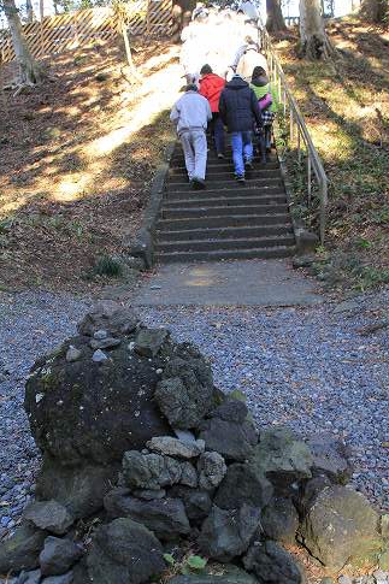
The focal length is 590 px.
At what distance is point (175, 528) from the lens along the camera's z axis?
256cm

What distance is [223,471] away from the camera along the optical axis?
8.86 ft

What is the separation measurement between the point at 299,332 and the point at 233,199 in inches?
206

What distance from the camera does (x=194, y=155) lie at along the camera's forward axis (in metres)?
11.0

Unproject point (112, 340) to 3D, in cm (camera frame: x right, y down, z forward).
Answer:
(-44, 26, 315)

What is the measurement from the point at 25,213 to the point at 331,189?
5.15 m

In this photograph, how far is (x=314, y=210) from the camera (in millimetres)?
9957

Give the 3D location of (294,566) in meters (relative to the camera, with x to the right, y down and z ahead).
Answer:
(0.44, 1.20, 2.49)

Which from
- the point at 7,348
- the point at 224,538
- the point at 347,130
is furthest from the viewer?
the point at 347,130

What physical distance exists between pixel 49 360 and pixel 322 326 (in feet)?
12.0

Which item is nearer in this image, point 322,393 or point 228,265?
point 322,393

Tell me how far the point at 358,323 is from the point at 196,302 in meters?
2.23

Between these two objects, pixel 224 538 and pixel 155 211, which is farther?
pixel 155 211

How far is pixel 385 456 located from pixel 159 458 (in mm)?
1536

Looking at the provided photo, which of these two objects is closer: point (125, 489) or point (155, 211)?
point (125, 489)

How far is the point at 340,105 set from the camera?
45.5 feet

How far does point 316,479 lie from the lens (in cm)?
291

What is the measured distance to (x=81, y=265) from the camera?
8.66 m

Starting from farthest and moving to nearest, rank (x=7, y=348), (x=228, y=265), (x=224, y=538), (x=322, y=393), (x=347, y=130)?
(x=347, y=130) > (x=228, y=265) > (x=7, y=348) > (x=322, y=393) > (x=224, y=538)

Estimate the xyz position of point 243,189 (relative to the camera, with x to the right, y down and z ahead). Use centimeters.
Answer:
(92, -190, 1106)

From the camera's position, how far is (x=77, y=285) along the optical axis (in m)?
8.11

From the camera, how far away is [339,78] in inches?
602

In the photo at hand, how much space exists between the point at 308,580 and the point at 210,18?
17128 mm
